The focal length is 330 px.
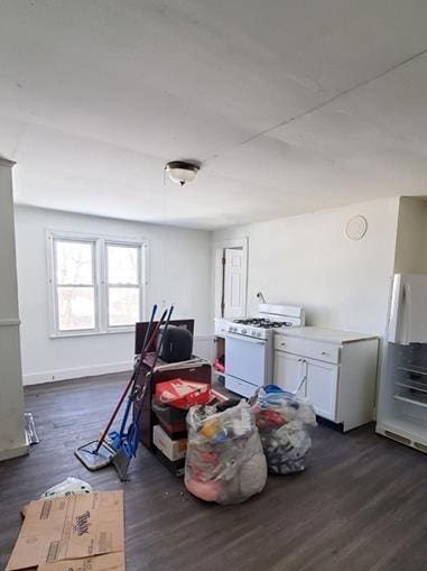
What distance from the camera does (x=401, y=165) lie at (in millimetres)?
2400

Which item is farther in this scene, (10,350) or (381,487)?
(10,350)

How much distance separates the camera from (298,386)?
3.32m

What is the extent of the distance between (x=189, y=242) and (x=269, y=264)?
1634 millimetres

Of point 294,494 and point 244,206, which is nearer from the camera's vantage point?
point 294,494

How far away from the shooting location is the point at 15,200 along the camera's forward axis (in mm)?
4133

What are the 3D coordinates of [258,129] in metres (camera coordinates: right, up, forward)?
(0.26, 0.86, 1.99)

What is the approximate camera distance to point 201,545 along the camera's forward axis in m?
1.68

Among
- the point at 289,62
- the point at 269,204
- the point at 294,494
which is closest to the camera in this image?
the point at 289,62

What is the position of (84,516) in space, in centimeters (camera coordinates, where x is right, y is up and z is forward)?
(-76, -138, 188)

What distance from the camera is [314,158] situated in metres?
2.37

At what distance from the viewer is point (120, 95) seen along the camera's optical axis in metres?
1.71

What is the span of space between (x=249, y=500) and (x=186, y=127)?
7.66ft

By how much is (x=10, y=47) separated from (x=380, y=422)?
11.6ft

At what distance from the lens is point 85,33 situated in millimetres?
1299

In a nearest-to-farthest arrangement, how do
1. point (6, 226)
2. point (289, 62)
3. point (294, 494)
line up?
1. point (289, 62)
2. point (294, 494)
3. point (6, 226)

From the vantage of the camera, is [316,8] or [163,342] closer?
[316,8]

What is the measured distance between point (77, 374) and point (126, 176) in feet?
9.96

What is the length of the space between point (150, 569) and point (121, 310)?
12.9 ft

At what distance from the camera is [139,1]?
1.14 metres

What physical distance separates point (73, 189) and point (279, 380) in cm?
289

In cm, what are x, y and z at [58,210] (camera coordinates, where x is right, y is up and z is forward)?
(-198, 92, 459)

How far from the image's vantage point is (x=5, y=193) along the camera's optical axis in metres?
2.68
